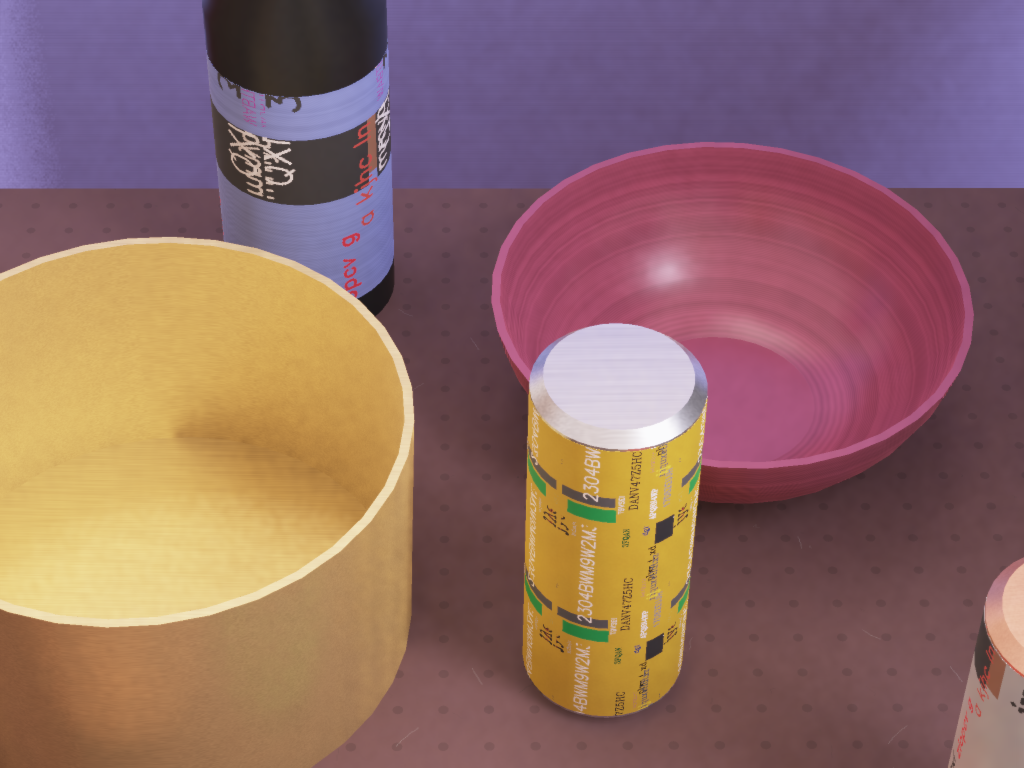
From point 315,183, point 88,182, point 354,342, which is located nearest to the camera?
point 354,342

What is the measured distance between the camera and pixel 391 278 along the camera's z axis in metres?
0.940

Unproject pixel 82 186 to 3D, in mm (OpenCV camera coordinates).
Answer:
(-221, -102, 1261)

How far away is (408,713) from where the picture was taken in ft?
2.631

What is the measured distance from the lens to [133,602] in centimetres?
82.9

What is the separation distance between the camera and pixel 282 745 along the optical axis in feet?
2.519

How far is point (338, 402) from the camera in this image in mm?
840

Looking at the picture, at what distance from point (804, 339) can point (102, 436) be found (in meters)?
0.263

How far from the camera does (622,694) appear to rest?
78.9 centimetres

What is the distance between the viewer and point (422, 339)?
928mm

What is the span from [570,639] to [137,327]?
0.193m

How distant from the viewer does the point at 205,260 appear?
2.711 ft

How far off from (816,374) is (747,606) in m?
0.113

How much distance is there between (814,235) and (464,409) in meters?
0.149

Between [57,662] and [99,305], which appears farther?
[99,305]

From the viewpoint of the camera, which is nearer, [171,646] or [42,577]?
[171,646]

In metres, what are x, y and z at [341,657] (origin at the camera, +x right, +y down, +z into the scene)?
(-0.053, 0.085, 0.761)
